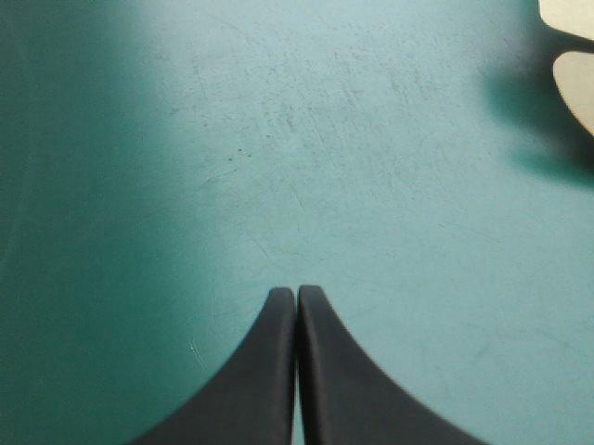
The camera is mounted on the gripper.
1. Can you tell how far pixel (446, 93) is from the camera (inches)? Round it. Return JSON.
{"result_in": 18}
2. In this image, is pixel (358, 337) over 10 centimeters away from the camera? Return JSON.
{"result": true}
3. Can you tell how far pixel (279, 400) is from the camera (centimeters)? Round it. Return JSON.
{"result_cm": 7}
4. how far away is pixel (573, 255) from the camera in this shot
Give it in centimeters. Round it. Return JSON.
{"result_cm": 35}
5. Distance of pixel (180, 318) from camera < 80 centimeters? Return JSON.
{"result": true}
